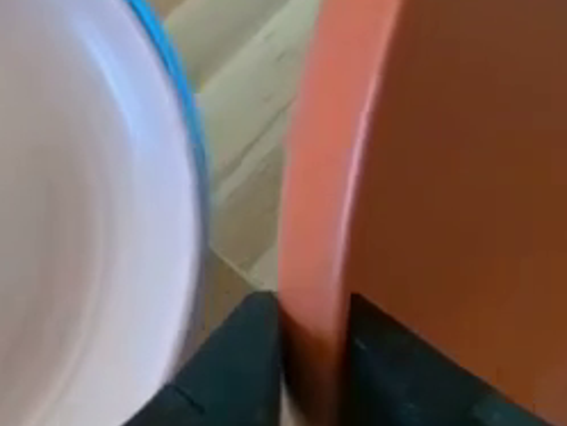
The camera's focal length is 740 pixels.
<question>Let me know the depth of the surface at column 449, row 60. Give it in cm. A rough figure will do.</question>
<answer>14 centimetres</answer>
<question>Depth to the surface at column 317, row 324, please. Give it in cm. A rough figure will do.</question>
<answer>9 centimetres</answer>
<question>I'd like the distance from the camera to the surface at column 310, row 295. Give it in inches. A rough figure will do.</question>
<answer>4 inches</answer>
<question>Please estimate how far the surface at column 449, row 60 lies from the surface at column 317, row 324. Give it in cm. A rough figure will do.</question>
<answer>7 centimetres</answer>
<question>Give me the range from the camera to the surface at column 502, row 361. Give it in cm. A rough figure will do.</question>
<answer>18 centimetres</answer>
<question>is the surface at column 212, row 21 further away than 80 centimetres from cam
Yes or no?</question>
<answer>no</answer>
